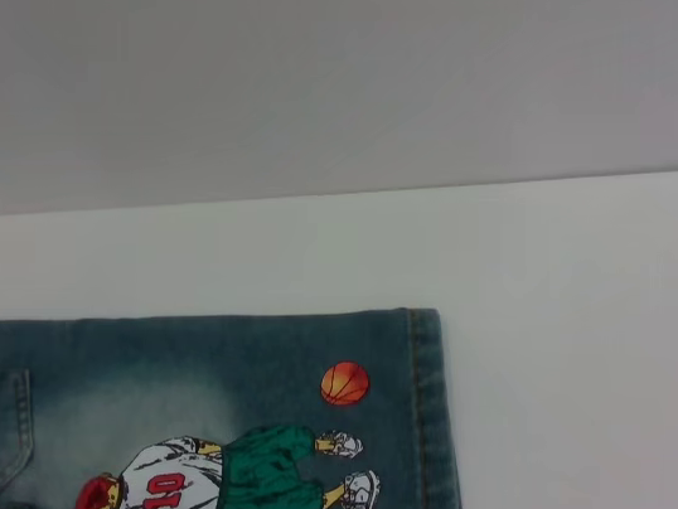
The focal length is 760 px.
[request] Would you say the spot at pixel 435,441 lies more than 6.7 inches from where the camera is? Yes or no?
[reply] Yes.
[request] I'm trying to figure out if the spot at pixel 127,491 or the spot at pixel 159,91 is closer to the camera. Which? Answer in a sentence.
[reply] Comparing the spot at pixel 127,491 and the spot at pixel 159,91, the smaller distance from the camera belongs to the spot at pixel 127,491.
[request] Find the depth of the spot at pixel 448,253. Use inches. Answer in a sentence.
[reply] The spot at pixel 448,253 is at a depth of 18.4 inches.
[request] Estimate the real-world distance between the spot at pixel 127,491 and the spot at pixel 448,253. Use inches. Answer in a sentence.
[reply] Measured point to point, the spot at pixel 127,491 and the spot at pixel 448,253 are 8.9 inches apart.
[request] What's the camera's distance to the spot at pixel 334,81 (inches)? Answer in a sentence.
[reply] The range from the camera to the spot at pixel 334,81 is 18.0 inches.
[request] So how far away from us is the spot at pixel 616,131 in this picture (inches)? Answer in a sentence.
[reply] From the viewpoint of this photo, the spot at pixel 616,131 is 18.0 inches away.
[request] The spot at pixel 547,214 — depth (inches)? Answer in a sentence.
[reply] Along the camera's viewing axis, the spot at pixel 547,214 is 18.5 inches out.
